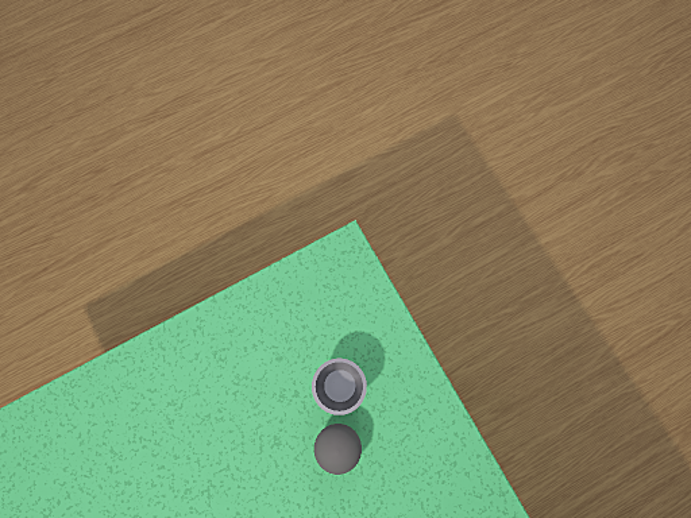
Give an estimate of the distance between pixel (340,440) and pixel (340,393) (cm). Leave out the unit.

7.9

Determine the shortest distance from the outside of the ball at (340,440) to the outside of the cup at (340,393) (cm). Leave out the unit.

1.6

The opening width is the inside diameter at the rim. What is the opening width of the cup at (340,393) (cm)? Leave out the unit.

6.1

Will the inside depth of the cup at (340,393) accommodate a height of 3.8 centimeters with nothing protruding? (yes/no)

Yes.

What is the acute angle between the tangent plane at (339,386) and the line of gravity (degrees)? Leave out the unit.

90

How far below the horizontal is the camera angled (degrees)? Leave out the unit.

77

